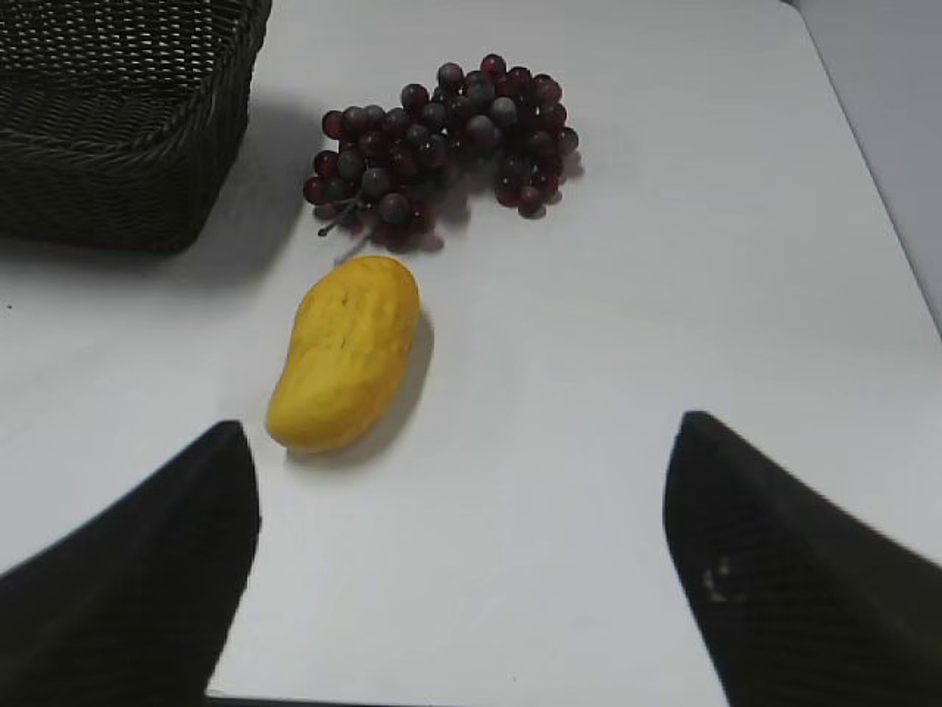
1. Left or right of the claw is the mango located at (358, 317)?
left
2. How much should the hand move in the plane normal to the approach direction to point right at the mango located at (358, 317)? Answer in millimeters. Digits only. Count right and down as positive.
[-50, 71]
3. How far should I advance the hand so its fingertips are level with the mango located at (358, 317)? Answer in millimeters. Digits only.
231
